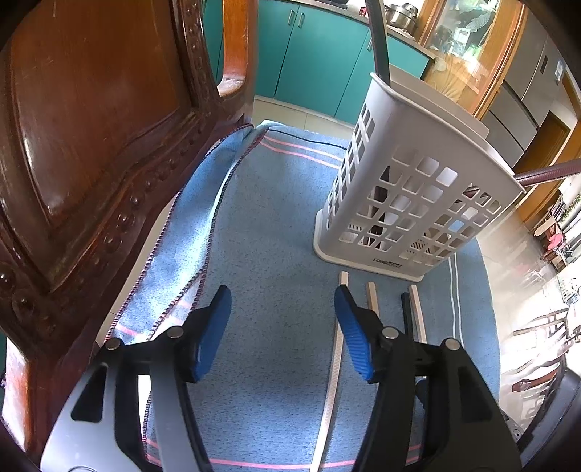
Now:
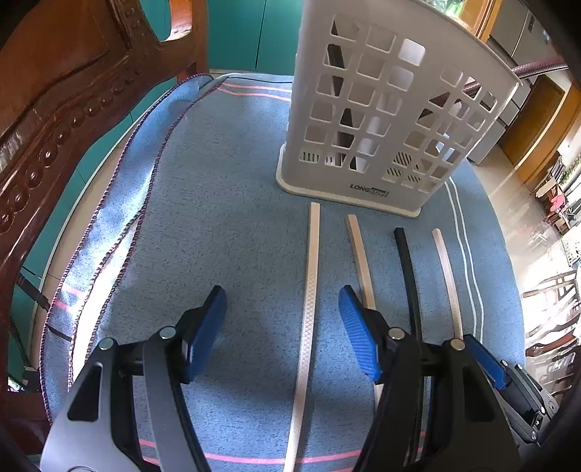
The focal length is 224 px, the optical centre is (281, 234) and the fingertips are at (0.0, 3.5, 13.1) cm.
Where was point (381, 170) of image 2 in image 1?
[400, 251]
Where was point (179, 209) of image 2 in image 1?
[236, 270]
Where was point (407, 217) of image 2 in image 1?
[413, 282]
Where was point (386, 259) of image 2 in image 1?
[393, 318]
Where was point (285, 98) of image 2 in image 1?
[320, 161]
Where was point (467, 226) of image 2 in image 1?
[461, 286]
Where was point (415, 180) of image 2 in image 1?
[424, 257]
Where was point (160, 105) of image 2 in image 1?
[209, 156]
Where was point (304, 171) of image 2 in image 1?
[340, 246]
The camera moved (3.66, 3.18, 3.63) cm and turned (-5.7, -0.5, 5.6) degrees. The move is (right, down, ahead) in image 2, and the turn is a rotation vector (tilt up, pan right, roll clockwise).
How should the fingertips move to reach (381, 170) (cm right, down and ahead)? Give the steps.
In image 1: (400, 251)
Lens distortion: too large to triangulate
Depth by eye ≈ 14.1 cm
Right of the camera ≈ 7.0 cm
Down from the camera ≈ -4.5 cm
From the fingertips = (right, down, depth) - fingertips = (7.0, -4.5, 14.1) - (0.0, 3.5, 13.1) = (7.0, -8.0, 1.0) cm
Would closing now pinch that exact spot? no
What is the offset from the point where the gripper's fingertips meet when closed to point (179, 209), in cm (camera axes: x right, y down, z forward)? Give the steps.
In image 1: (236, 270)
Lens distortion: too large to triangulate
Depth by eye ≈ 13.9 cm
Right of the camera ≈ -6.9 cm
Down from the camera ≈ -1.7 cm
From the fingertips = (right, down, depth) - fingertips = (-6.9, -1.7, 13.9) - (0.0, 3.5, 13.1) = (-6.9, -5.2, 0.8) cm
Would closing now pinch that exact spot? no
